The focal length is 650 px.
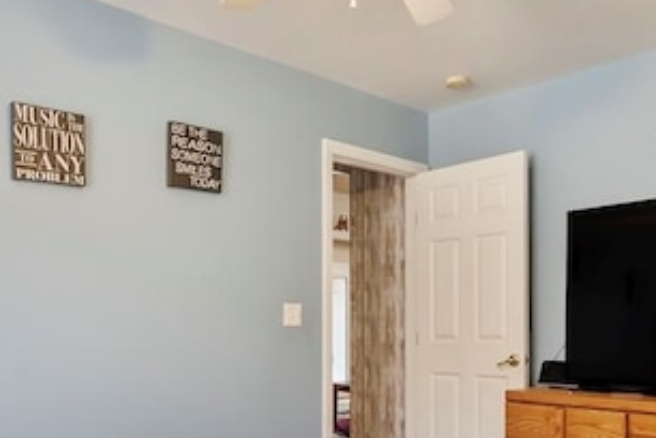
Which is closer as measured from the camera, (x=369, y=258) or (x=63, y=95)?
(x=63, y=95)

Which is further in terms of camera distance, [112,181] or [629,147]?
[629,147]

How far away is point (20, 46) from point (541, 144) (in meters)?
2.67

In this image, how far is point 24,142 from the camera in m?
2.54

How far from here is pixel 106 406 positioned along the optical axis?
2636mm

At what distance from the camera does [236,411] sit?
306 centimetres

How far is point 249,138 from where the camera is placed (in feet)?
10.9

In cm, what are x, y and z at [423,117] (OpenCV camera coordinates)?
(61, -63, 431)

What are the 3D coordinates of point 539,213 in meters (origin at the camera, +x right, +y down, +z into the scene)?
(1.19, -0.01, 3.72)

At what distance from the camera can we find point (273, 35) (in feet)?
10.4

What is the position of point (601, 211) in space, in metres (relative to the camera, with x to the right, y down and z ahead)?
(1.34, -0.02, 3.24)

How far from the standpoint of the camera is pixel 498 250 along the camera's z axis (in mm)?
3651

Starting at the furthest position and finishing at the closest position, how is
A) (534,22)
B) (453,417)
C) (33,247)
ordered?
(453,417) → (534,22) → (33,247)

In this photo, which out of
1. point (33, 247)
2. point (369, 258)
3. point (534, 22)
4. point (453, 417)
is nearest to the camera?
point (33, 247)

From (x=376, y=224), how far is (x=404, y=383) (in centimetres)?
112

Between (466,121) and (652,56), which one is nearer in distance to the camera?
(652,56)

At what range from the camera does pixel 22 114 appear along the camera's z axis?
2555 millimetres

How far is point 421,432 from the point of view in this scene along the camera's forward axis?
391 cm

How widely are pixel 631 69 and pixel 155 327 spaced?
2.68 m

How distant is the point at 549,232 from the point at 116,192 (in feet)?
7.60

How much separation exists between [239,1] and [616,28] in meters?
1.91

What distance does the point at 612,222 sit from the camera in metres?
3.19

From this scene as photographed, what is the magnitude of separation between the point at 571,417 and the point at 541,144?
1.57 meters
